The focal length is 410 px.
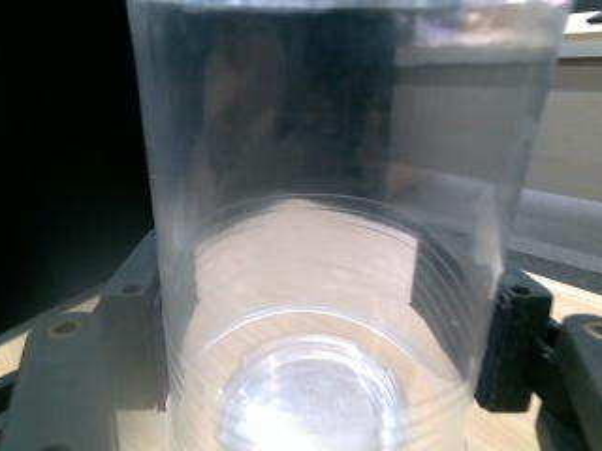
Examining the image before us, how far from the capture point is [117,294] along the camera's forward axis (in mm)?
70

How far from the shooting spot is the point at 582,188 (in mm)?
1352

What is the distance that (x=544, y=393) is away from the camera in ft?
0.249

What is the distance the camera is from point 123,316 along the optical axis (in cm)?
7.0

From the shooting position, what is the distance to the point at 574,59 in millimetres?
1241

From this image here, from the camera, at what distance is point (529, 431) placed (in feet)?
0.920

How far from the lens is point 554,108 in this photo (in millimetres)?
1319

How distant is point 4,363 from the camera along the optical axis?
15.08 inches

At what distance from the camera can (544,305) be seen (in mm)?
76
